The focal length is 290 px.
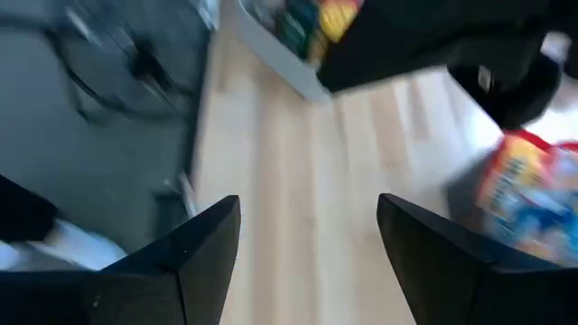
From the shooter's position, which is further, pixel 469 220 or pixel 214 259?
pixel 469 220

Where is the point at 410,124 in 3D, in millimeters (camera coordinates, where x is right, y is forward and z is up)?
(180, 427, 53)

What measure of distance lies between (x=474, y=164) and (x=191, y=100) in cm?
39.9

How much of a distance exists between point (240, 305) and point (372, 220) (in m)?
0.176

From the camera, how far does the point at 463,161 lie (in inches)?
16.21

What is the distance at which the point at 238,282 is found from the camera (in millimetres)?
301

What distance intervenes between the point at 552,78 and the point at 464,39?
0.065 m

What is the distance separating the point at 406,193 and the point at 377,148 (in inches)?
2.78

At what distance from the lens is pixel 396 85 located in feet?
1.510

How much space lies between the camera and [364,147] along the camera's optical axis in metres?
0.397

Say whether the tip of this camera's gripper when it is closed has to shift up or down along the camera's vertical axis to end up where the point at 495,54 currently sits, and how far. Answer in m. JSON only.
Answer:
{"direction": "up", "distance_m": 0.061}

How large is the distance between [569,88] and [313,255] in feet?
1.856

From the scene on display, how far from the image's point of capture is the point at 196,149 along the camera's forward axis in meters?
0.359

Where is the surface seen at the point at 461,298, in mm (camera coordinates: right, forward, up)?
(38, 64, -30)

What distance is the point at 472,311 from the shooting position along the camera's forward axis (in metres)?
0.061

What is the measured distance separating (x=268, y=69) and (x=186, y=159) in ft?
0.596

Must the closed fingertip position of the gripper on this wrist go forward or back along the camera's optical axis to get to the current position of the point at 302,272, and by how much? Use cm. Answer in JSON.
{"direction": "forward", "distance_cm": 20.5}

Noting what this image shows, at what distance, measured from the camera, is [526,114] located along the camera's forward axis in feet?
0.500

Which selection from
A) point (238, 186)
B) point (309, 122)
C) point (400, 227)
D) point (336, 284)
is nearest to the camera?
point (400, 227)

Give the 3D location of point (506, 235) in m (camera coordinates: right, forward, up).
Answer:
(0.229, 0.304, -0.078)

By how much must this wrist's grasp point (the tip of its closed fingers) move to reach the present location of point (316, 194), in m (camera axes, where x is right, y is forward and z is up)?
(0.025, 0.247, -0.023)

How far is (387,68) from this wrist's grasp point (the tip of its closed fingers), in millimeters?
64

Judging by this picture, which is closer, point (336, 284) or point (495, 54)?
point (495, 54)

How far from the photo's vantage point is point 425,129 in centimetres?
42.7

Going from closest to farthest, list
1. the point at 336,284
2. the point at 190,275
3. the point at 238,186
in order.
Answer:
1. the point at 190,275
2. the point at 336,284
3. the point at 238,186

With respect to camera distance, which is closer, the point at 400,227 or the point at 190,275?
the point at 190,275

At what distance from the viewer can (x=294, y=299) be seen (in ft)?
0.990
